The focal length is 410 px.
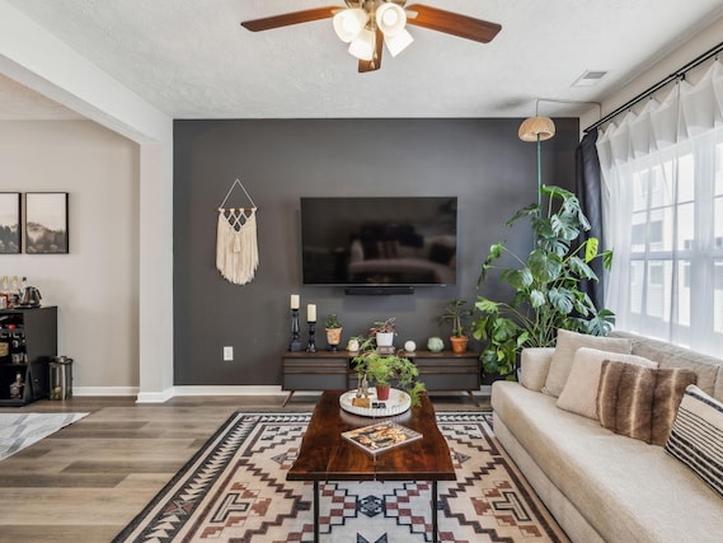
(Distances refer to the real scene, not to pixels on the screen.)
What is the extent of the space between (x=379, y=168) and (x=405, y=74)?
1.05 metres

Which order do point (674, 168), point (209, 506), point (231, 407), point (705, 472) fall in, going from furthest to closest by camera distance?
point (231, 407)
point (674, 168)
point (209, 506)
point (705, 472)

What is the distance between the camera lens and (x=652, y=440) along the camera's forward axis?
6.22ft

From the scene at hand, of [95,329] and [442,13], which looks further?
[95,329]

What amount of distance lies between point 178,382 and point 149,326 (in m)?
0.62

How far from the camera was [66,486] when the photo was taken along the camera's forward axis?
2.38m

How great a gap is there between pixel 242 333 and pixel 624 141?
365 centimetres

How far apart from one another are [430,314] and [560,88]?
2215 mm

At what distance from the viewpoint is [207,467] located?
2.57 m

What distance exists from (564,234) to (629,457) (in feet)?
6.28

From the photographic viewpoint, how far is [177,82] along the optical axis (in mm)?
3204

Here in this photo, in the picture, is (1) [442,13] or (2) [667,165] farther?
(2) [667,165]

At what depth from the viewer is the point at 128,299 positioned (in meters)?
4.10

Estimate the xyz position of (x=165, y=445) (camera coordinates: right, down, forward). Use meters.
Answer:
(-1.35, 1.20, 2.90)

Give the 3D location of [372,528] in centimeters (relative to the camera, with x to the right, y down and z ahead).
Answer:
(6, 120, 192)

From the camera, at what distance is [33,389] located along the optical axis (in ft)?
12.6

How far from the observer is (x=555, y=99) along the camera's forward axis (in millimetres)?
3476

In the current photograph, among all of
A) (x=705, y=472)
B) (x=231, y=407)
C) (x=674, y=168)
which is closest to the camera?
(x=705, y=472)

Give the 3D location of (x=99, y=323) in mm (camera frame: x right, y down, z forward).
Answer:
(-2538, 507, 4107)

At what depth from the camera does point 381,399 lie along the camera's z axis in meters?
2.35

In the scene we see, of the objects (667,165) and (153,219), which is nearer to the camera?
(667,165)

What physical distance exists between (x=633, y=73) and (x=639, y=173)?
2.41 ft

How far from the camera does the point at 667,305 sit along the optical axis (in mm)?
2681
